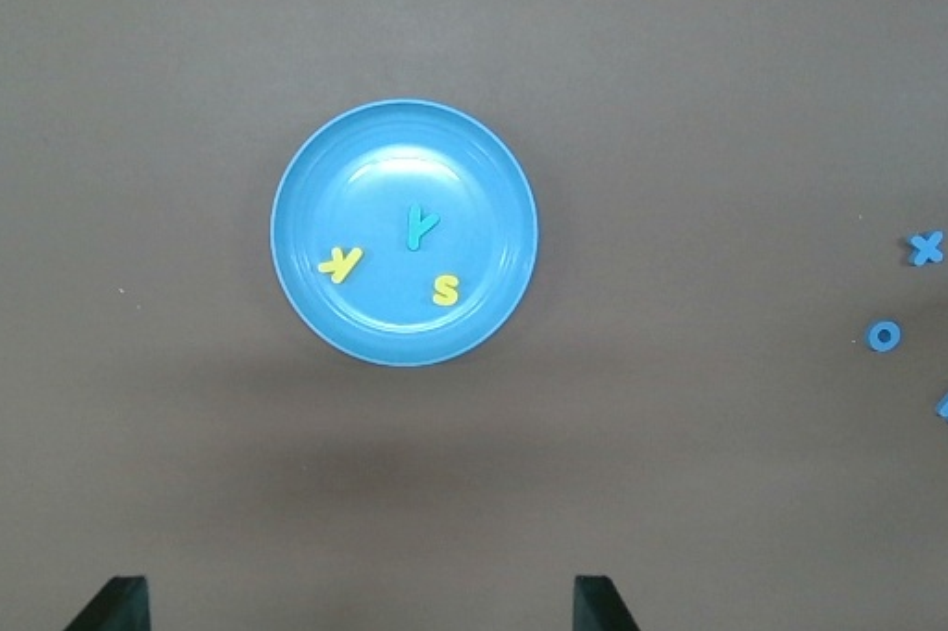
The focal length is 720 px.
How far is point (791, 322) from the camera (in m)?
0.575
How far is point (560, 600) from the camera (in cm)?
61.5
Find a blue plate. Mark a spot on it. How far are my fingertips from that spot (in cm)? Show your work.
Where the fingertips would meet: at (364, 592), depth ≈ 16.4 cm
Blue plate: at (406, 230), depth ≈ 55.1 cm
Ahead = object depth - fingertip depth = 55.1 - 16.4 = 38.7 cm
Right of the fingertips ≈ 0.8 cm
Down from the fingertips ≈ -13.2 cm
Straight-line distance = sqrt(ahead^2 + right^2 + down^2) = sqrt(38.7^2 + 0.8^2 + (-13.2)^2) = 40.9 cm
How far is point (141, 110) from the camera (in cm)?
53.9
